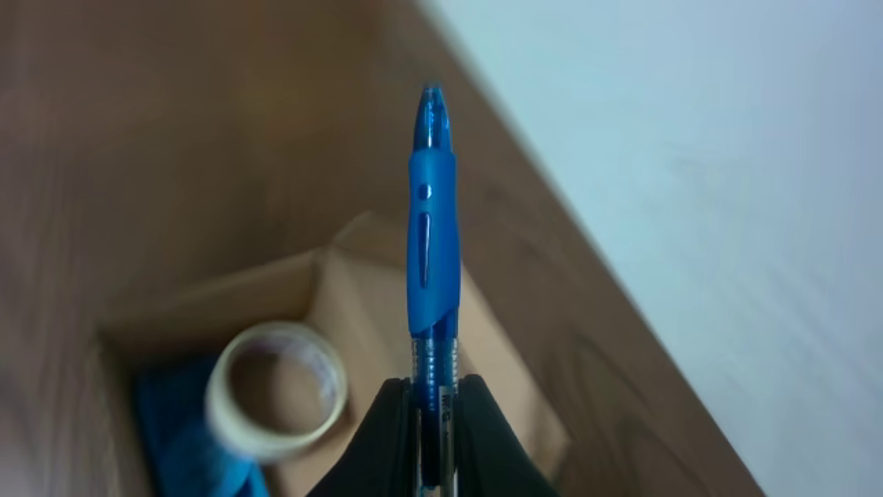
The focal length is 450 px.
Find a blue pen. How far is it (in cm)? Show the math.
Position in the image: (433, 236)
Opposite edges: (407, 290), (458, 290)
Apparent size = 458 - 407 = 51 px
Actual size: about 1.0 cm
Depth = focal length * actual size / apparent size = 450 * 1.0 / 51 = 8.8 cm
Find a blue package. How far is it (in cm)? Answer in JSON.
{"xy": [197, 470], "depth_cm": 27.5}
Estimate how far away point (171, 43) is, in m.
0.519
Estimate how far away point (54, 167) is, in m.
0.389
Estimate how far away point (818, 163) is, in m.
0.351
